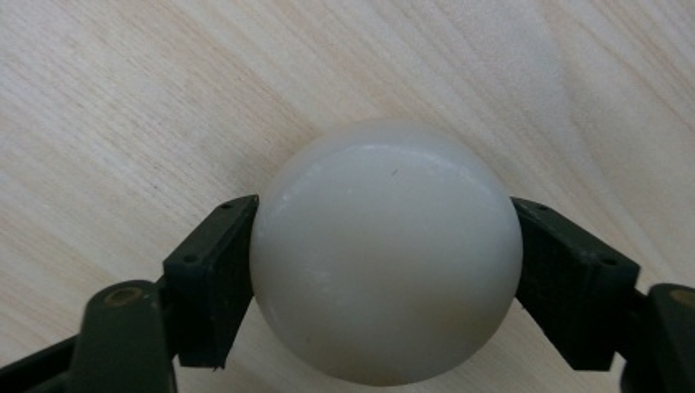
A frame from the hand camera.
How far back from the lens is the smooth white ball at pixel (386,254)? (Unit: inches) ~3.0 in.
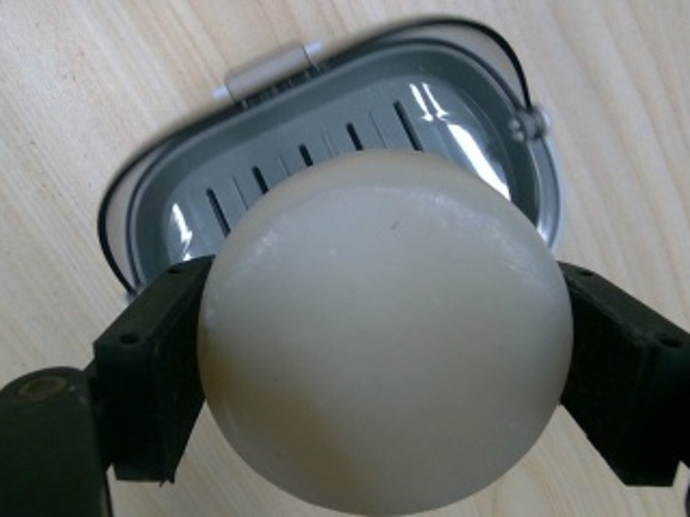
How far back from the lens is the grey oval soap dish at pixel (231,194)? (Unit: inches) ~6.8 in.
